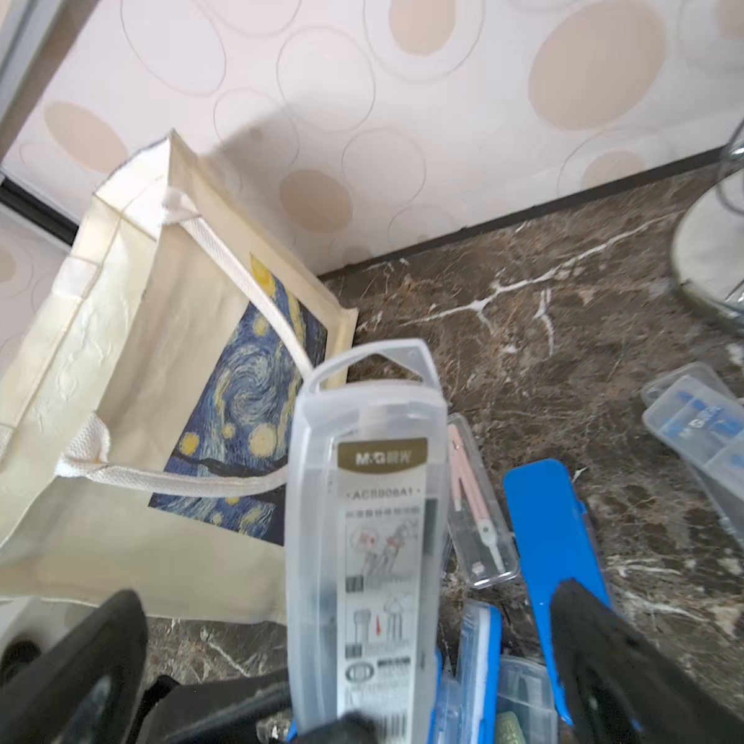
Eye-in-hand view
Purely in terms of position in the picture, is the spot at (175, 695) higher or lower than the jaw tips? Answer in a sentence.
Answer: The spot at (175, 695) is lower in the picture.
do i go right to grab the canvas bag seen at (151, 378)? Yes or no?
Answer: No
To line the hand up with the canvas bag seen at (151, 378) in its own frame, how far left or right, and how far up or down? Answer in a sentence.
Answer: To center the canvas bag seen at (151, 378) on the tool axis, the gripper moves 0.135 meters to the left and 0.045 meters down.
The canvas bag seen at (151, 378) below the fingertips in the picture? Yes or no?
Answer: No.
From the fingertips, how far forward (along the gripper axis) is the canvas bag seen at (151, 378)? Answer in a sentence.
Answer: In the gripper's forward direction, the gap from the tips to the canvas bag seen at (151, 378) measures 0.190 meters.
